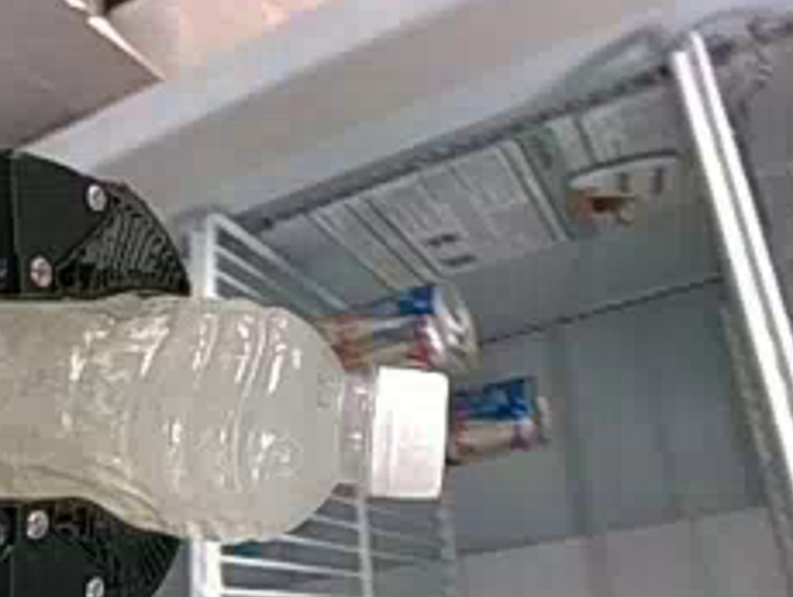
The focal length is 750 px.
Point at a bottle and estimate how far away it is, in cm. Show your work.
Pixel: (163, 405)
Endpoints: (116, 512), (129, 299)
Size in pixels = sqrt((129 - 116)**2 + (512 - 299)**2) = 213 px
Actual size ~ 4.3 cm
Depth = focal length * actual size / size in pixels = 750 * 4.3 / 213 = 15.1 cm
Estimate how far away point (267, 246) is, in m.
0.501
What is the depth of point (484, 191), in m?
0.479
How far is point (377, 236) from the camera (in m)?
0.515
